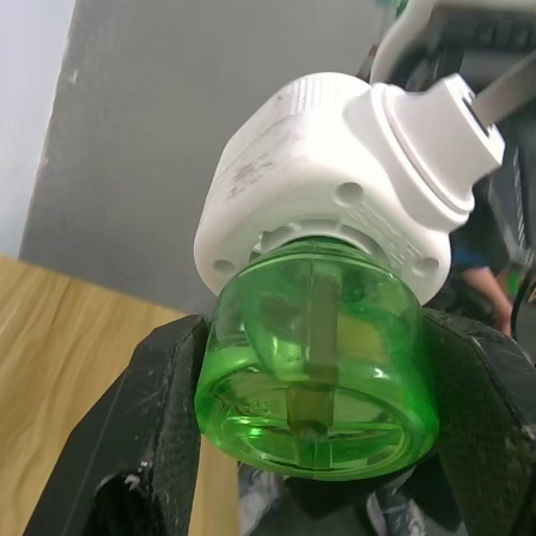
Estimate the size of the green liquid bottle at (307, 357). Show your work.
Physical size: about 4.7 cm
Edges: (289, 244), (327, 479)
Size in pixels = sqrt((327 - 289)^2 + (479 - 244)^2) = 238 px
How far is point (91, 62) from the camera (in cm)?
62.3
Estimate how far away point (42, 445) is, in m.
0.371
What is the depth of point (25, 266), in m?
0.538
